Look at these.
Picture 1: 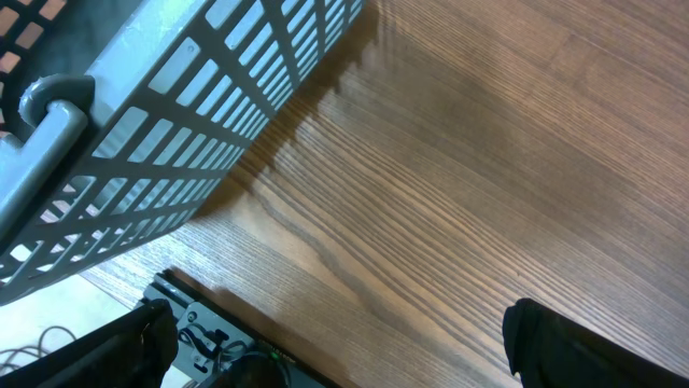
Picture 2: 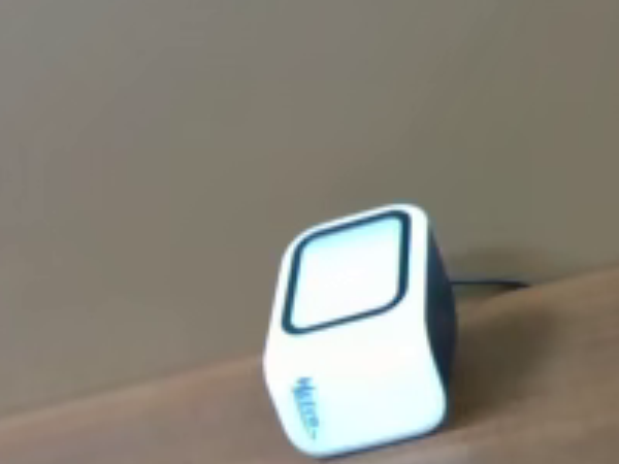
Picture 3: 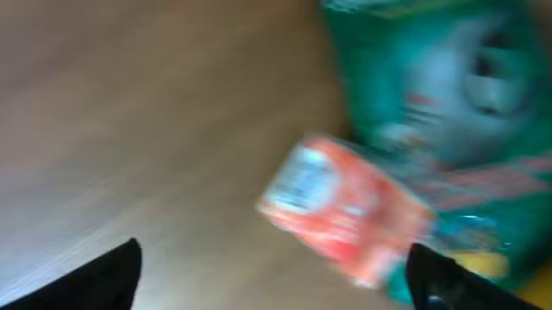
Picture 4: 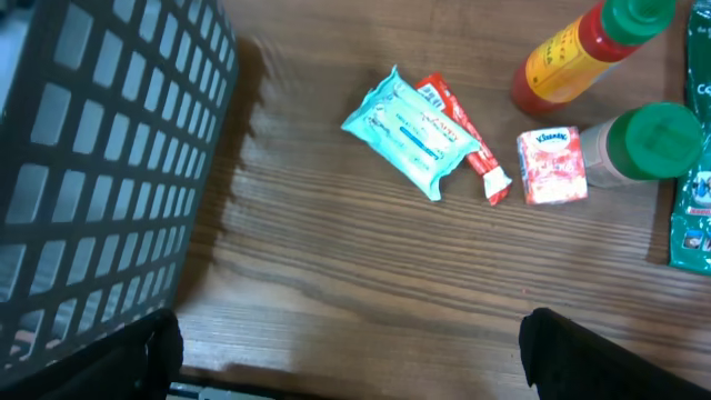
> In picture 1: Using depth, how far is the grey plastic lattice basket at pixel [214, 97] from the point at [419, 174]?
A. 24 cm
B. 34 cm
A
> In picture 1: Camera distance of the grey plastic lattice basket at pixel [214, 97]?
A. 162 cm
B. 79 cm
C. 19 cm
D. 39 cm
C
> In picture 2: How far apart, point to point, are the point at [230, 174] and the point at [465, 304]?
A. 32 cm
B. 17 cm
B
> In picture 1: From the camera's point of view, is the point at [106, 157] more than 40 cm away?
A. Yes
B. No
B
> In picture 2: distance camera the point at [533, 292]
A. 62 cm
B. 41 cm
A
